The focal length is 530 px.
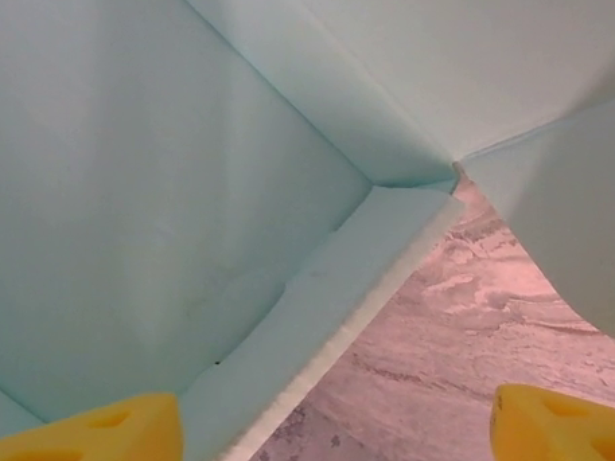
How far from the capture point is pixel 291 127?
0.437ft

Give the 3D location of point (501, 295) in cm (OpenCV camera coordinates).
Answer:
(5.5, 1.8, 14.7)

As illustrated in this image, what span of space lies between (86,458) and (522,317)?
0.394 ft

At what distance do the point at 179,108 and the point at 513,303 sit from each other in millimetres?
104

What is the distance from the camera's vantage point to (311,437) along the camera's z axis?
62.7 centimetres

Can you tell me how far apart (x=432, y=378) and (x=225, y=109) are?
6.83 inches

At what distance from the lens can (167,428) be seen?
0.090 metres

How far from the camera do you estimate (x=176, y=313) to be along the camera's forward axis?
0.132 metres

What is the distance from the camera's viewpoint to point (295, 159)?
0.134 metres

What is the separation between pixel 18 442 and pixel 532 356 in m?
0.142

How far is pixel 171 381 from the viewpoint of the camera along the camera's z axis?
0.132 m

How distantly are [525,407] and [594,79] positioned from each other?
51 mm

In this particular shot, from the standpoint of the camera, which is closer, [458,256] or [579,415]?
[579,415]

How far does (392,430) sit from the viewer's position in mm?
420

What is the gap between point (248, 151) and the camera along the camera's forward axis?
5.16 inches

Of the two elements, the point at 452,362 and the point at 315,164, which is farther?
the point at 452,362

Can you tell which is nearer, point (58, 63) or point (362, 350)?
point (58, 63)

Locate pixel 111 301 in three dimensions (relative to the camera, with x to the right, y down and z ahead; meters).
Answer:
(-0.047, 0.017, 0.127)

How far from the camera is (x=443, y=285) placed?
165mm

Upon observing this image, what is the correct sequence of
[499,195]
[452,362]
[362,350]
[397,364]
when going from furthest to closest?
[362,350], [397,364], [452,362], [499,195]

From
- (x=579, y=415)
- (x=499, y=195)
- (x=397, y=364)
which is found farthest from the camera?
(x=397, y=364)

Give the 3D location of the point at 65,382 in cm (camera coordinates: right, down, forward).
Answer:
(-5.7, 3.6, 12.6)

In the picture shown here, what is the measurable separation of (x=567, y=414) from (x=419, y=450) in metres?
0.367
